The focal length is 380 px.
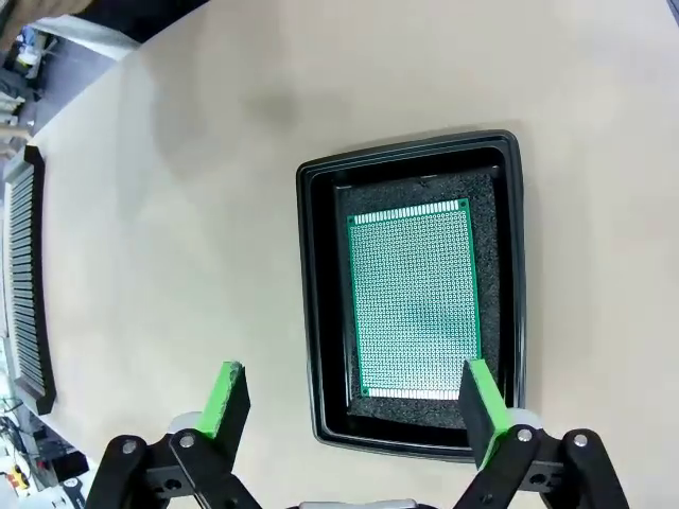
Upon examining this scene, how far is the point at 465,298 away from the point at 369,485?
0.164 metres

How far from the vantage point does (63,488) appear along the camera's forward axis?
578 mm

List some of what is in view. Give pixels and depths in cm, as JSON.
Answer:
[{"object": "PCB", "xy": [414, 300], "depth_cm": 23.0}, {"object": "black tray", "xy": [324, 319], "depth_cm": 24.3}]

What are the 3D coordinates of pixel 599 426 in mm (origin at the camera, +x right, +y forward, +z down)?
(162, 185, 103)

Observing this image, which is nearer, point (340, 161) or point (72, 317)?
point (340, 161)

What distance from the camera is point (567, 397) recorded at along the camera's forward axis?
196 millimetres

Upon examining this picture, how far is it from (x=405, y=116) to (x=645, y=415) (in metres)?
0.254

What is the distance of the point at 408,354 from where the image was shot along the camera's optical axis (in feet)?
0.759

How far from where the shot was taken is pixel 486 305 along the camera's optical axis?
0.210 metres

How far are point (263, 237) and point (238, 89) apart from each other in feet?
0.451

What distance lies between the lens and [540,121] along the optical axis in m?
0.201

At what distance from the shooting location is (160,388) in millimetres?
368

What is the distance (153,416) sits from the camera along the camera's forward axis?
0.379 metres

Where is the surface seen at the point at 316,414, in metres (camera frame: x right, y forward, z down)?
(-0.017, 0.244, 0.103)

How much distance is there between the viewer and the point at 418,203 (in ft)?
0.750

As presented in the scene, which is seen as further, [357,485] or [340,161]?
[357,485]

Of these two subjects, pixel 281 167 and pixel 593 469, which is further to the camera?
pixel 281 167

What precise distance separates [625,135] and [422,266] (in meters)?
0.155
